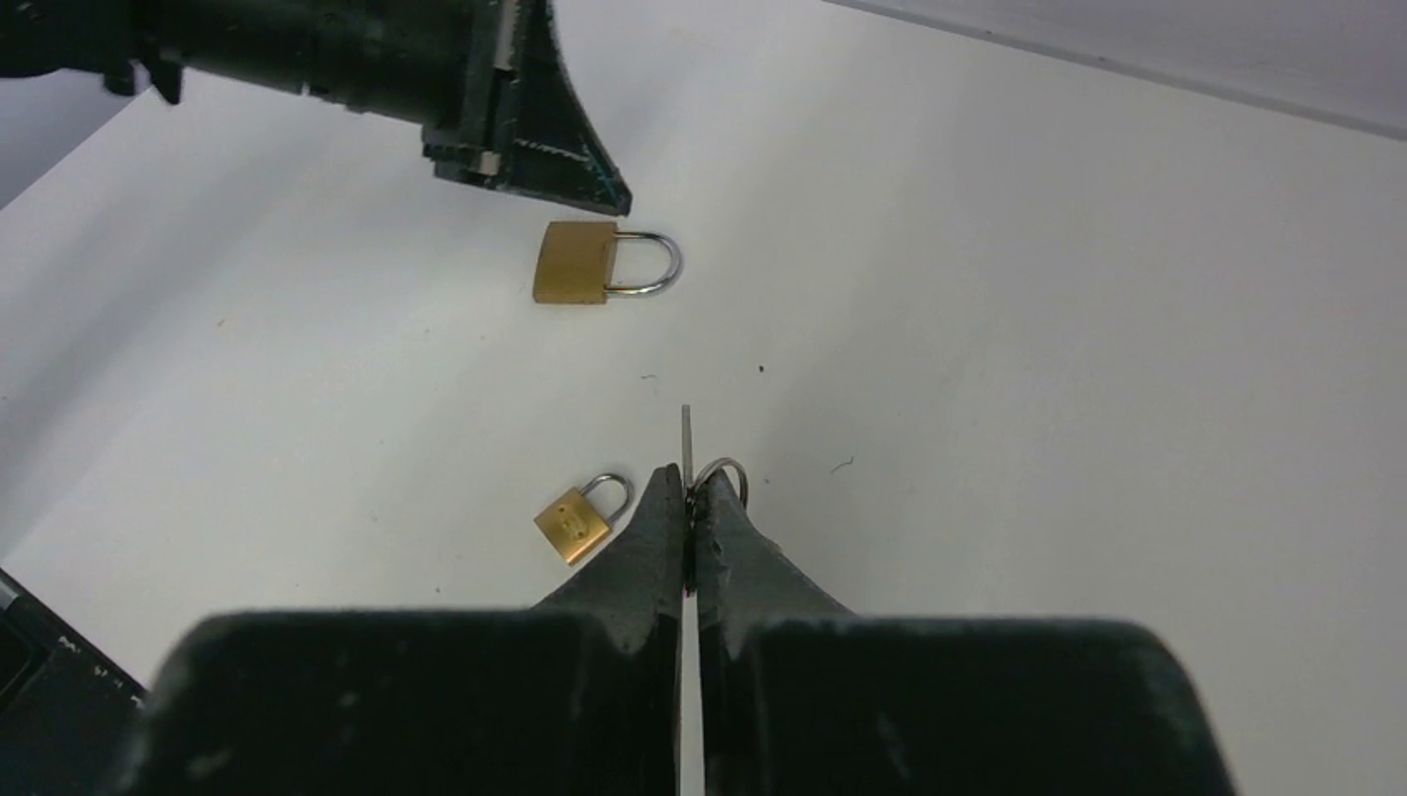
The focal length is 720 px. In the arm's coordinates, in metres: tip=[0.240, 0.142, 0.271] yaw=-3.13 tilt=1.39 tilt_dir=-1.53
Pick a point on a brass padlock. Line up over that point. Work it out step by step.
Brass padlock: at (573, 526)
Spot straight below the gripper: (754, 667)
Gap right in the image: about -0.103 m
Gap up in the image: about 0.078 m
Image right, in the arm's axes = (cos(yaw), sin(yaw)) = (cos(-3.13), sin(-3.13)) = (-1.000, -0.012)
Image up, in the arm's axes = (-sin(yaw), cos(yaw)) = (0.012, -1.000)
Move = gap right * image right + gap up * image up = -0.103 * (-1.000, -0.012) + 0.078 * (0.012, -1.000) = (0.104, -0.077) m
Target = tip + move = (0.240, 0.142) + (0.104, -0.077) = (0.344, 0.065) m
Length of the move = sqrt(0.104^2 + (-0.077)^2) = 0.129 m
Already lined up (within 0.02 m)? 0.129 >= 0.02, so no
